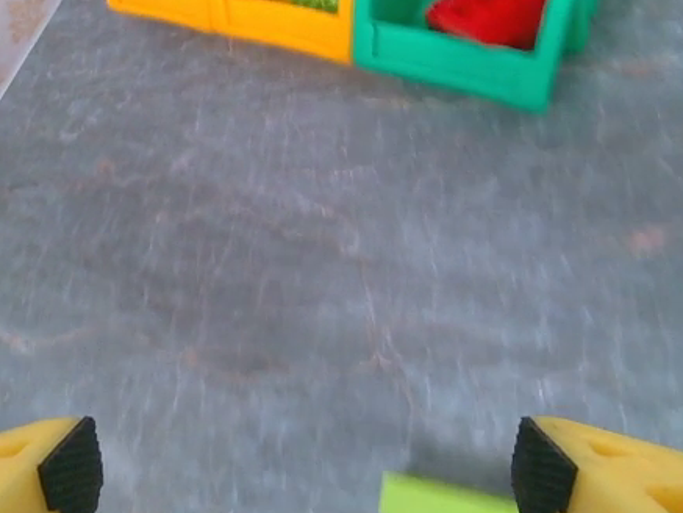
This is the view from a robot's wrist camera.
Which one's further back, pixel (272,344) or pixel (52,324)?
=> Pixel (52,324).
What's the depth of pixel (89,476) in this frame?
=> 90 millimeters.
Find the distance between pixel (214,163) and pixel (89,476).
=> 359 millimeters.
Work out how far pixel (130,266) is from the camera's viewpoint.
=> 431 millimeters.
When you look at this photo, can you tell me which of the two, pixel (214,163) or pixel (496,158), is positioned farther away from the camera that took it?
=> Pixel (214,163).
